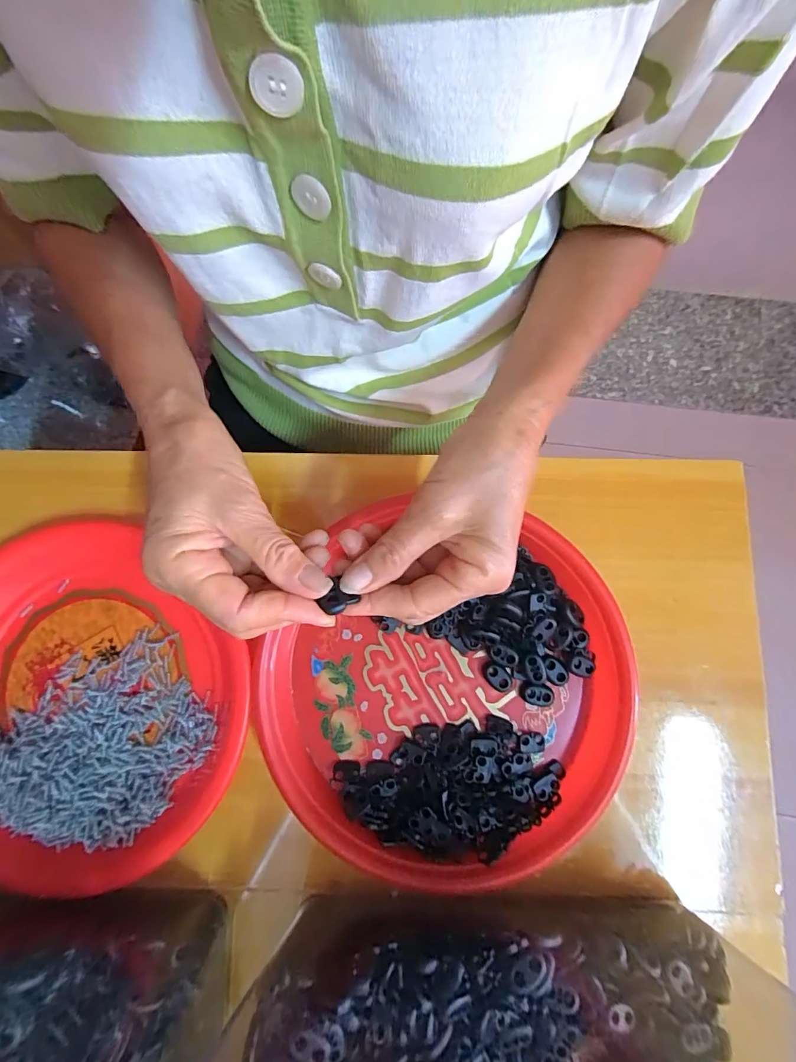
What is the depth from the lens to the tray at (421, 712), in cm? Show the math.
Opposite edges: (286, 804), (632, 645)
True size across the line of sight ≈ 25.5 cm
Size in the image = √((632 - 286)² + (804 - 645)²) = 381 px
Focal length ≈ 440 px
Depth = focal length × true size / size in the image = 440 × 25.5 / 381 = 29.4 cm
